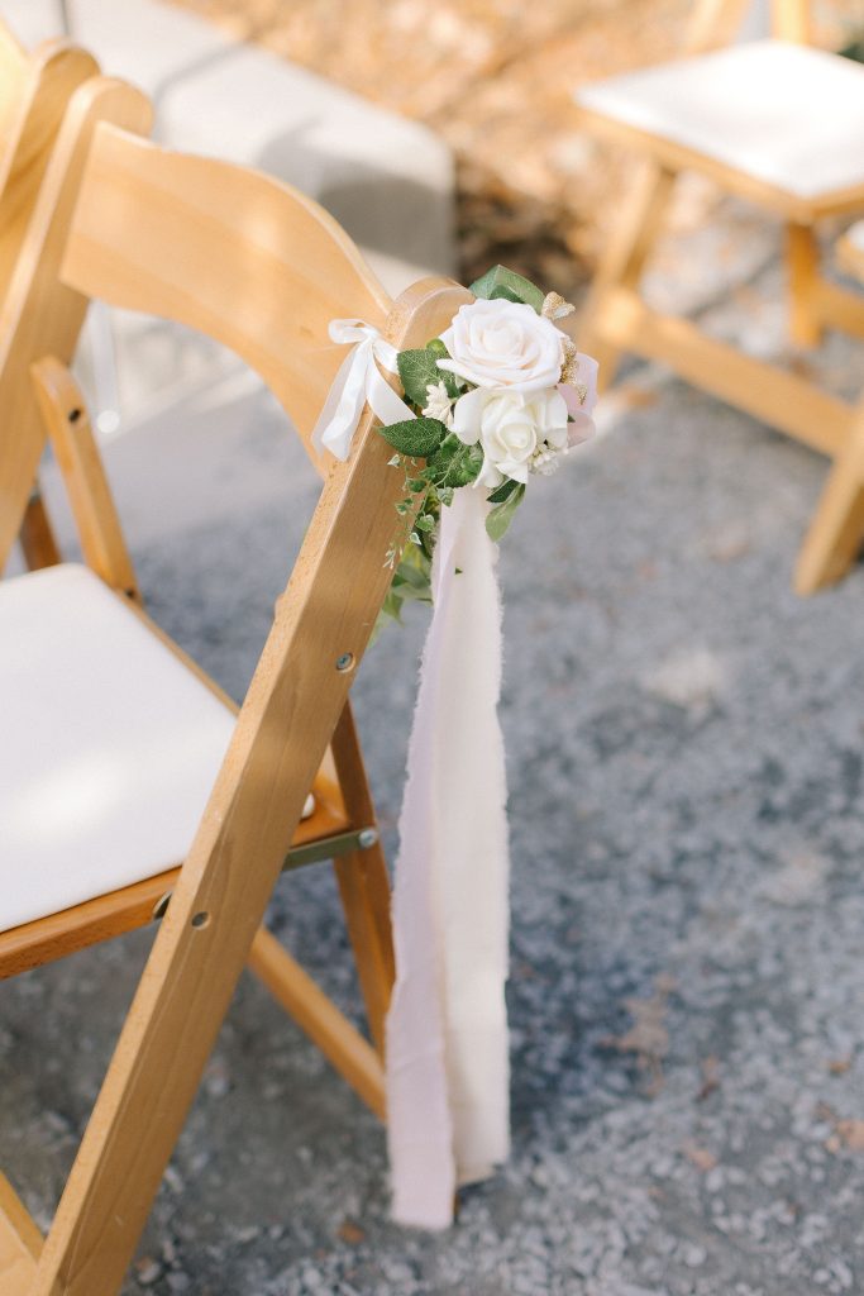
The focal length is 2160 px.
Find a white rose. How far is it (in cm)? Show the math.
Location: (502, 346)
Endpoints: (442, 333), (562, 360)
Span in pixels = sqrt((562 - 442)^2 + (360 - 333)^2) = 123 px
True span: about 7.9 cm
Depth = focal length * true span / span in pixels = 2160 * 7.9 / 123 = 138.7 cm
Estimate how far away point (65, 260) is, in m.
1.787
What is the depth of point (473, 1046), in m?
1.792
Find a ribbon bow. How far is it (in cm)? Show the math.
Location: (358, 387)
Endpoints: (339, 457), (371, 324)
Span in pixels = sqrt((371 - 339)^2 + (457 - 324)^2) = 137 px
True span: about 9.0 cm
Depth = focal length * true span / span in pixels = 2160 * 9.0 / 137 = 141.9 cm
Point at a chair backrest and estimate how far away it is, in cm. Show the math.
Location: (220, 261)
Endpoints: (84, 177), (378, 325)
Span in pixels = sqrt((378 - 84)^2 + (325 - 177)^2) = 329 px
True span: about 24.4 cm
Depth = focal length * true span / span in pixels = 2160 * 24.4 / 329 = 160.2 cm
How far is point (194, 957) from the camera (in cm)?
151.9
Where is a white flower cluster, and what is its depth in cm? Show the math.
Location: (514, 387)
Endpoints: (491, 300), (535, 472)
Span in pixels = sqrt((535 - 491)^2 + (472 - 300)^2) = 178 px
True span: about 11.5 cm
Depth = focal length * true span / span in pixels = 2160 * 11.5 / 178 = 139.6 cm
